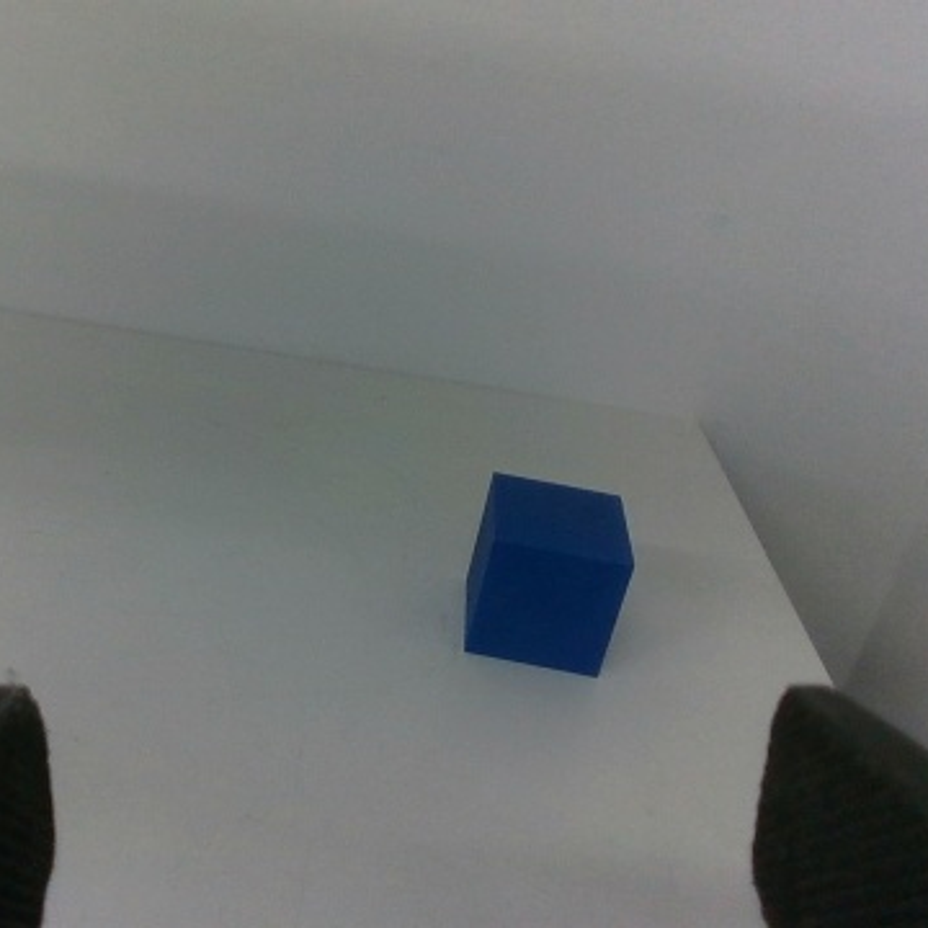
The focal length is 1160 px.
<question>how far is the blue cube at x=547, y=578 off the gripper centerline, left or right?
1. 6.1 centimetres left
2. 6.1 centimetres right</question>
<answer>2</answer>
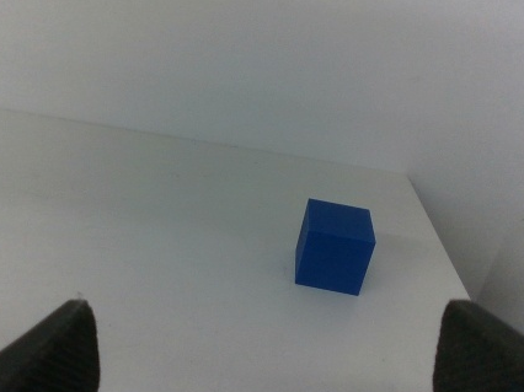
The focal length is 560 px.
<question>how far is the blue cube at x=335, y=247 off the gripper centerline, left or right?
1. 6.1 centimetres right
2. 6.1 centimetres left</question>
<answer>1</answer>
